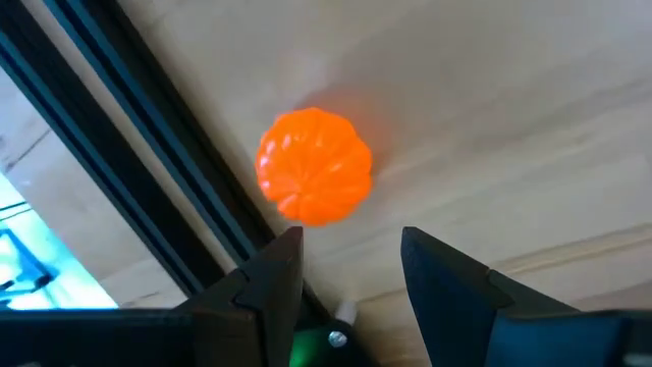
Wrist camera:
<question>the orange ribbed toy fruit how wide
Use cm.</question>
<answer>4.6 centimetres</answer>
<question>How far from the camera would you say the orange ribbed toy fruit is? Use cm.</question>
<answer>12.6 centimetres</answer>
